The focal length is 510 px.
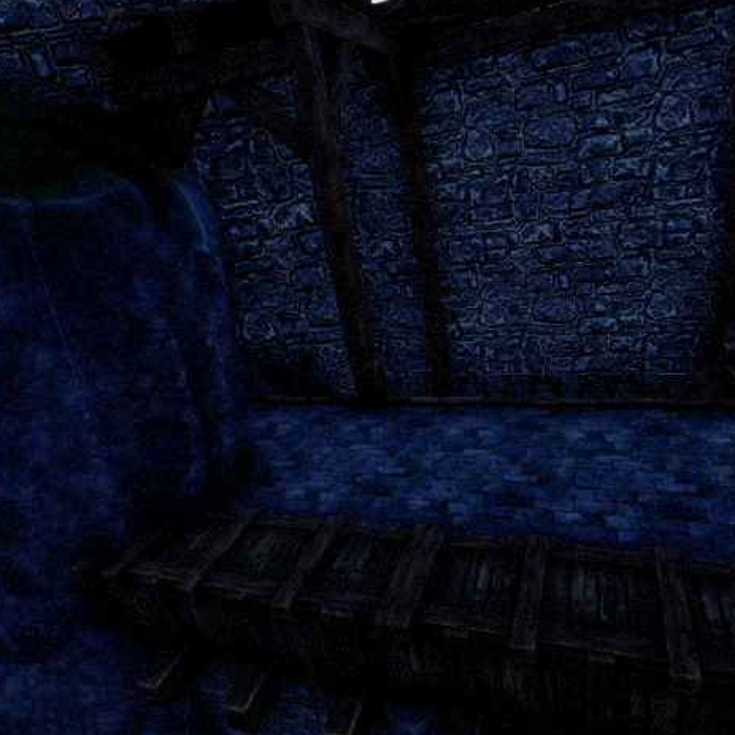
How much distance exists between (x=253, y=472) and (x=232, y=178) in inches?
199

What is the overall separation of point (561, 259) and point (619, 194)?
1.37m

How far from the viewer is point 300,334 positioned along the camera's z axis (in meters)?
9.80

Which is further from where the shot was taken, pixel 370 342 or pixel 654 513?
pixel 370 342

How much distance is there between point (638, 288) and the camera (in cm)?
859

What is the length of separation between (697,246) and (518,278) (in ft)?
9.68

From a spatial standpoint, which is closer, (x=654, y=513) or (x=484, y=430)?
(x=654, y=513)

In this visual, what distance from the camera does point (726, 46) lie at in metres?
7.00

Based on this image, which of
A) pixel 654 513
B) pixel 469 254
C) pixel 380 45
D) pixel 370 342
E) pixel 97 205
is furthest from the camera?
pixel 469 254

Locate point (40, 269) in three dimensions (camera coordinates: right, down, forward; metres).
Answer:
(-3.29, -0.98, 5.57)

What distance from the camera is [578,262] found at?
29.0ft

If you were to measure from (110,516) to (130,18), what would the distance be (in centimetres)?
544

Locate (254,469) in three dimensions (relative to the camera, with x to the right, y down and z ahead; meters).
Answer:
(-1.40, 1.30, 6.54)

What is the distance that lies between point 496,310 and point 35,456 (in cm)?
756

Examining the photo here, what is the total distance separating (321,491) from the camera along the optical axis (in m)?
5.77

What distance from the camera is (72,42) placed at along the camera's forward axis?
8.02 m

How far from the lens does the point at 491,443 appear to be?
6008 mm

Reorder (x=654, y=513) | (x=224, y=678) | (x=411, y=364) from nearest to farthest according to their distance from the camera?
(x=654, y=513)
(x=224, y=678)
(x=411, y=364)

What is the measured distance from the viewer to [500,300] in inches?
380

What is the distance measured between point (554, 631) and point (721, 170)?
7.59 metres

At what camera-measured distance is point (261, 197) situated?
29.4ft

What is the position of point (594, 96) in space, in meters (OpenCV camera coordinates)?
(3.55, -4.20, 7.85)

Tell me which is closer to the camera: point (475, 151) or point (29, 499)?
point (29, 499)
